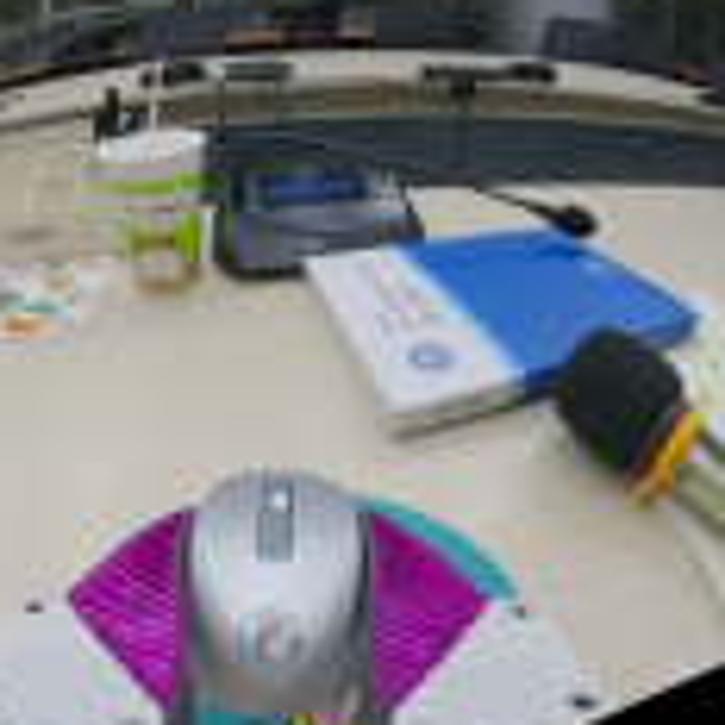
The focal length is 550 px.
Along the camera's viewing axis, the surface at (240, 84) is 138.4 cm out.
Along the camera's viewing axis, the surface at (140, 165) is 37.0 cm out.
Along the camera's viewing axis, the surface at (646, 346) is 29.8 cm out.
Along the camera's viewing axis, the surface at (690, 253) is 58.9 cm out.
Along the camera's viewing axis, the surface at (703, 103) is 193.1 cm out.
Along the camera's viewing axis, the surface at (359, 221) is 51.4 cm out.
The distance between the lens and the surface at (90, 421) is 33.0 cm.
